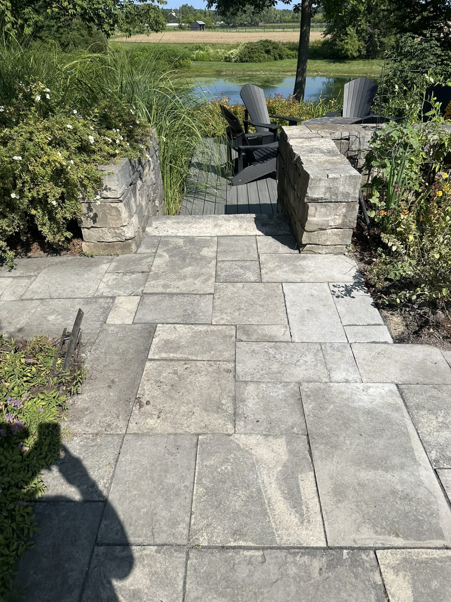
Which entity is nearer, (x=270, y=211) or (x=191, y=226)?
(x=191, y=226)

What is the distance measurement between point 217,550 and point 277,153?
471 cm

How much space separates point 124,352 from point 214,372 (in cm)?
56

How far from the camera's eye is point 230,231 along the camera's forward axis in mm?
3766

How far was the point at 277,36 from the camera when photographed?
39.8 meters

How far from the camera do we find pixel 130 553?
4.74 feet

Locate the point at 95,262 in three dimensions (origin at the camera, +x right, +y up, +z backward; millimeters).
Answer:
(-1078, 318, -3309)

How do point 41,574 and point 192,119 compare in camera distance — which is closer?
point 41,574

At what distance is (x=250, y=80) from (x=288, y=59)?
11055 millimetres

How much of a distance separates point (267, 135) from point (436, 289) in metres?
3.93

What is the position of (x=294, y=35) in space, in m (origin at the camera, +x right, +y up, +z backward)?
(6.95, 26.84, -40.38)

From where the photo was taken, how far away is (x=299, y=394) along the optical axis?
6.82 feet

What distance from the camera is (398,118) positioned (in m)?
5.11

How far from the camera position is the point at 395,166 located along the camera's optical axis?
3.22 m

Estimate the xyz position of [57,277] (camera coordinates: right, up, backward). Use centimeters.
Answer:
(-130, 18, -310)

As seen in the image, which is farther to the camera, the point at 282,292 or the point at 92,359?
the point at 282,292

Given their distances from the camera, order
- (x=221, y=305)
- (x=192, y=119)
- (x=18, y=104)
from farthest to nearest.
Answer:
1. (x=192, y=119)
2. (x=18, y=104)
3. (x=221, y=305)

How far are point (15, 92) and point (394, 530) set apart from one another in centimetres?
417

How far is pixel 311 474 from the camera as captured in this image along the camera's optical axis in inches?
66.6

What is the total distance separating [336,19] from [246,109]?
7.84m

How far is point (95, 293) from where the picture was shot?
291 centimetres

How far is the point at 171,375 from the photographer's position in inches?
86.7

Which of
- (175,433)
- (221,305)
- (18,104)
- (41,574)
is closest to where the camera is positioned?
(41,574)
